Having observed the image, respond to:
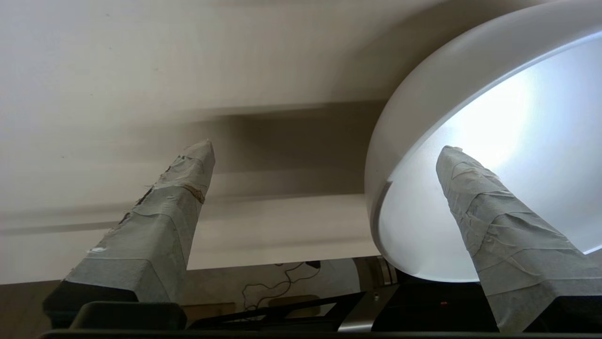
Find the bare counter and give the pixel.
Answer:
(140, 71)

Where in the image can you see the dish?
(518, 117)

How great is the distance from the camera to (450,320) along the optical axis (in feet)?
1.470

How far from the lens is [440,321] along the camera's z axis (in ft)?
1.467

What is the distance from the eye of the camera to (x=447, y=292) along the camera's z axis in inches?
18.81
